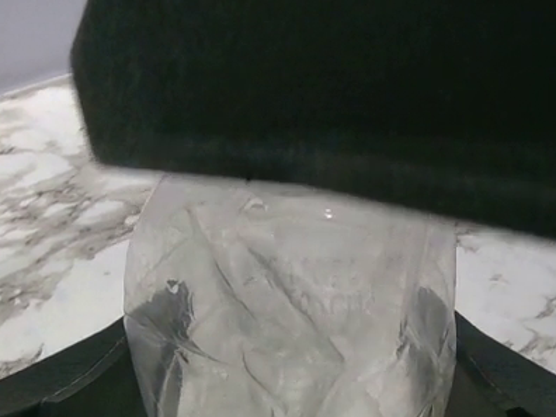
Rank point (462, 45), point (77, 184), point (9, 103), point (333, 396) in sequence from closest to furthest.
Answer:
point (462, 45), point (333, 396), point (77, 184), point (9, 103)

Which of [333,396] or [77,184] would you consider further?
[77,184]

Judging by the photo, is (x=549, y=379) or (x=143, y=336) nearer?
(x=549, y=379)

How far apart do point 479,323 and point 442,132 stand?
456mm

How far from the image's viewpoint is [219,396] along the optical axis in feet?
0.265

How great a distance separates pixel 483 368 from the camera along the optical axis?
3.43 inches

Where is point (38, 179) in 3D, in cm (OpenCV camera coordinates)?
(-21.5, -2.6, 51.4)

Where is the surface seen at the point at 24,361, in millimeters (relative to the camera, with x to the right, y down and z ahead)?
(-177, 107, 394)

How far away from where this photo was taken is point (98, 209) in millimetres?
496

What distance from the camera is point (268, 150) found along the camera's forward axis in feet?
0.147

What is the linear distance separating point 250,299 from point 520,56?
2.09 inches

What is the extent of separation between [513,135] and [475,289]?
1.558ft

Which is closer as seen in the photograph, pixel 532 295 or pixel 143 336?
pixel 143 336

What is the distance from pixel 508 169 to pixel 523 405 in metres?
0.048

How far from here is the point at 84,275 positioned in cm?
44.6

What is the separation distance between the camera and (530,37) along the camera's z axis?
3.4 cm

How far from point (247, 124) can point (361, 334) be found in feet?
0.137

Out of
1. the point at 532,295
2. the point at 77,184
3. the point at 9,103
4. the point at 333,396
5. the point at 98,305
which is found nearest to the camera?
the point at 333,396

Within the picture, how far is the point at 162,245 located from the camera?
0.286 ft

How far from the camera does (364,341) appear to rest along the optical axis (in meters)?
0.076

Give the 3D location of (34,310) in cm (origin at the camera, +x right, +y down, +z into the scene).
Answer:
(-18.1, 7.7, 42.2)

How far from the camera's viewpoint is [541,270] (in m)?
0.500
